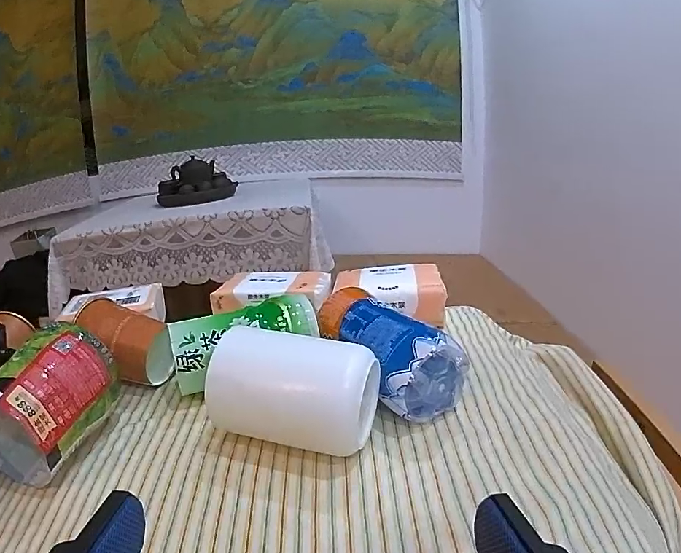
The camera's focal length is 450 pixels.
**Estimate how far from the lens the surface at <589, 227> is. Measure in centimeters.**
It's roughly 108.1 cm from the lens.

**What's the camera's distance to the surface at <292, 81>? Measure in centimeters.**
Estimated at 163.4 cm.

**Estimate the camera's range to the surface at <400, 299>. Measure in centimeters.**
It's roughly 42.9 cm from the lens.

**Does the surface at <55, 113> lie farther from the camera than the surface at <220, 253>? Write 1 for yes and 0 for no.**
1

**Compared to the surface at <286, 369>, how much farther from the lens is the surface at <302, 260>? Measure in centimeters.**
The surface at <302, 260> is 85.3 cm farther back.

